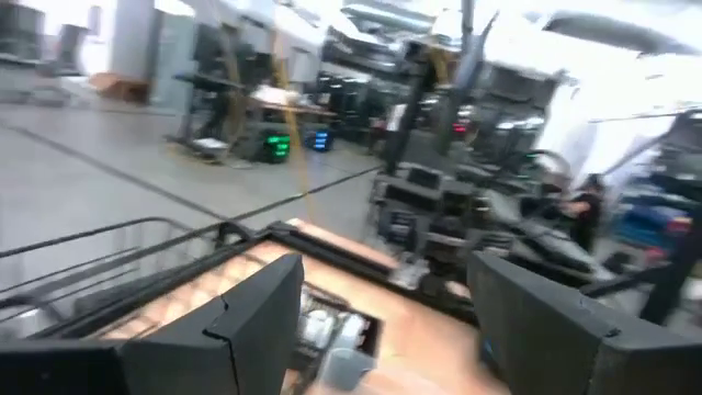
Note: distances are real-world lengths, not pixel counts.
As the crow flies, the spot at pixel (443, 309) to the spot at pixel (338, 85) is 5.10 meters.
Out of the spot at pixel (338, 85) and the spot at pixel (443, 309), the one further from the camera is the spot at pixel (338, 85).
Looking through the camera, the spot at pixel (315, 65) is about 5.31 meters away.
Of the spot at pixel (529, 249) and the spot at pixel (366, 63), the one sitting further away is the spot at pixel (366, 63).
